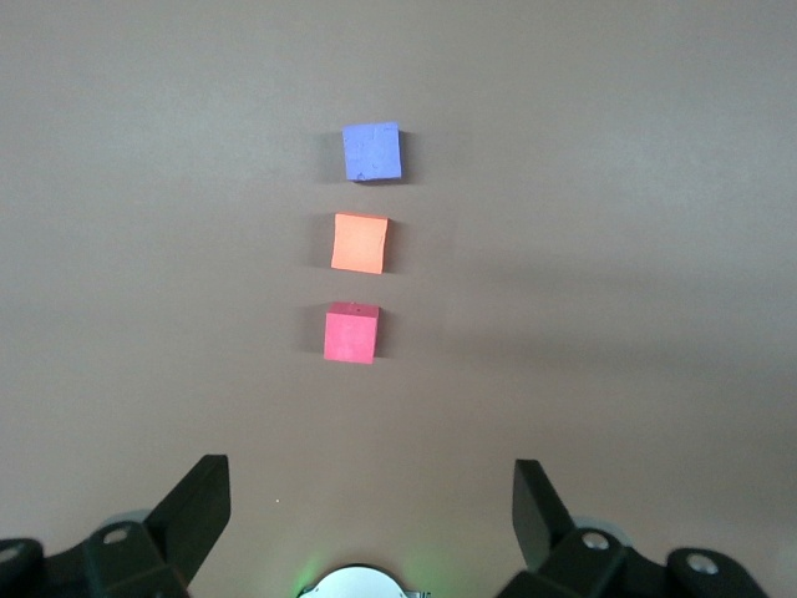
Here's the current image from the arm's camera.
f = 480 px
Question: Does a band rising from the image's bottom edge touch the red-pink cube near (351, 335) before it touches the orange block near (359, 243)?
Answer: yes

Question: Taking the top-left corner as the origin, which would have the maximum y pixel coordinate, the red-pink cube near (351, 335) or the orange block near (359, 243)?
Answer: the red-pink cube

